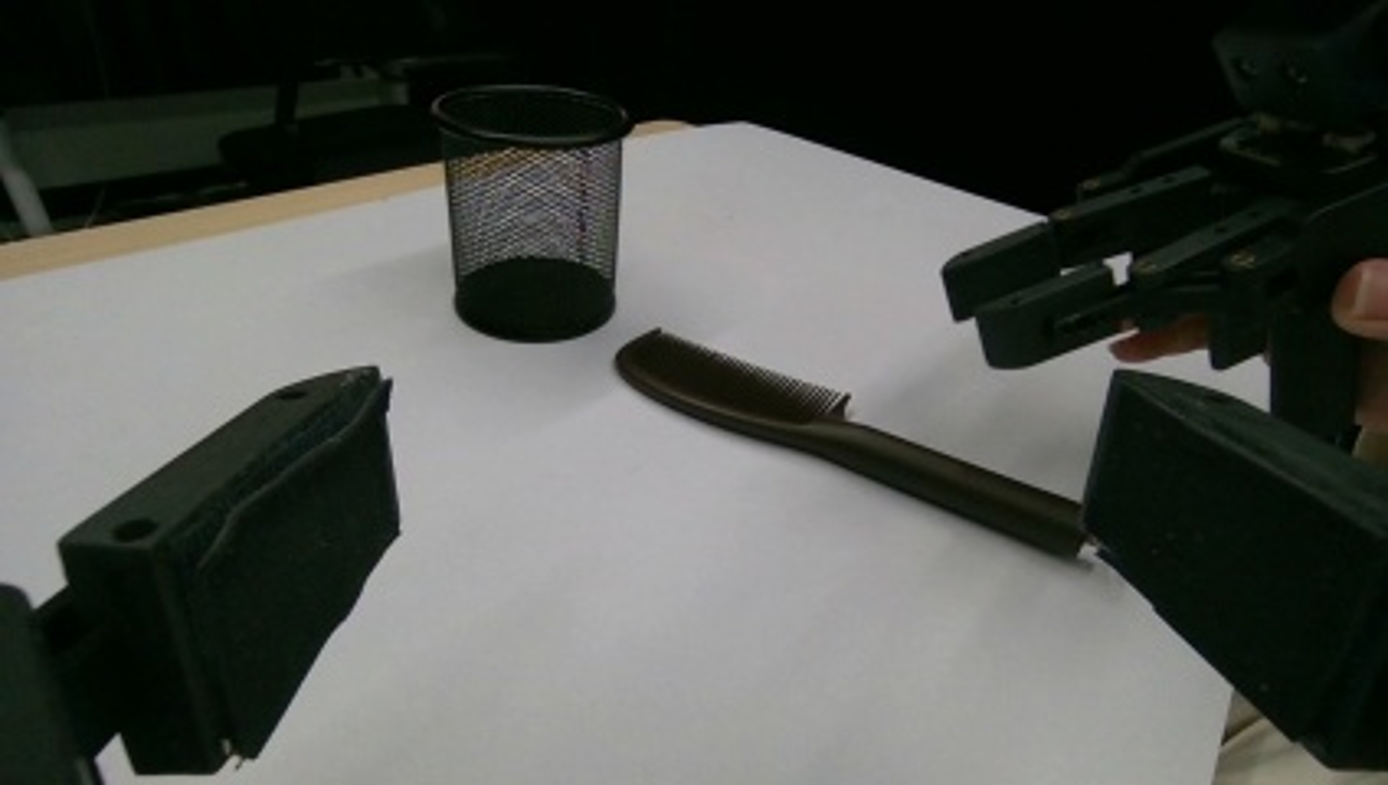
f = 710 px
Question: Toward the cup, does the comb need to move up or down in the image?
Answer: up

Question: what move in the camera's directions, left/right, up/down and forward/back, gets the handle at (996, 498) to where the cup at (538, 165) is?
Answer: left 177 mm; up 134 mm; forward 31 mm

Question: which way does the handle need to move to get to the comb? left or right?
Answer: left

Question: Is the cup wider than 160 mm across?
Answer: nope

